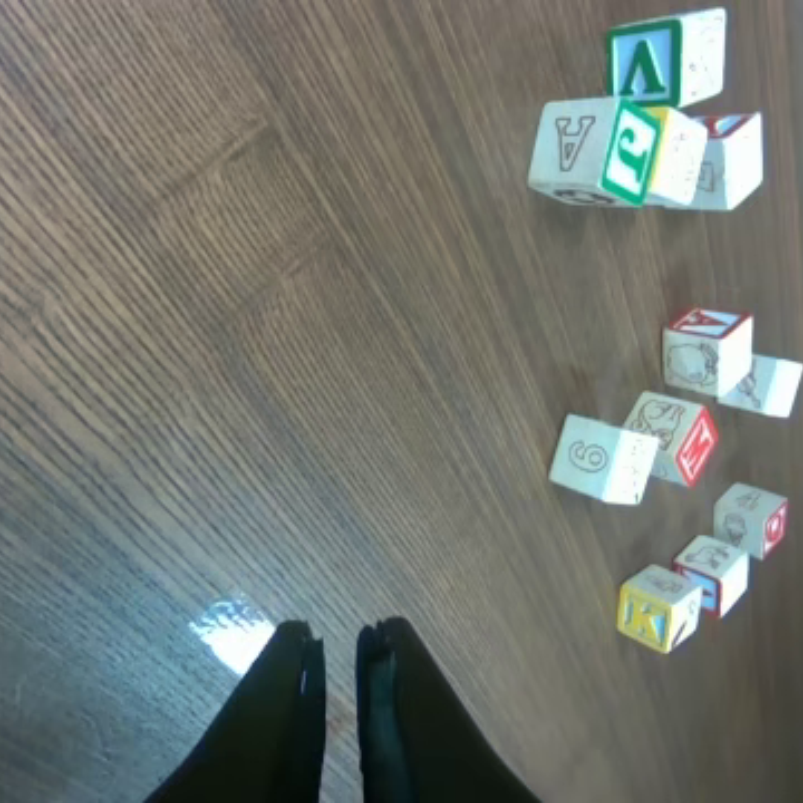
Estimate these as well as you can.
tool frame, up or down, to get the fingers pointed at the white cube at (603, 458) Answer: Down
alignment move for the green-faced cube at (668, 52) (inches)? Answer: Right 4.4 inches, up 2.8 inches
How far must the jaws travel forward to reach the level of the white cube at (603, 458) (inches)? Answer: 7.2 inches
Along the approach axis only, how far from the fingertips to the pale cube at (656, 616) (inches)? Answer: 8.4 inches
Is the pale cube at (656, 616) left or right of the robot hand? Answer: Right
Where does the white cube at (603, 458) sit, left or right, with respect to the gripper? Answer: Right
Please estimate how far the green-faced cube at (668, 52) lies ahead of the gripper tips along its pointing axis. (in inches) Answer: 8.3 inches
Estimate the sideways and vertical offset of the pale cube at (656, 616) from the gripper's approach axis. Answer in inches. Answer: Right 6.2 inches, down 7.4 inches
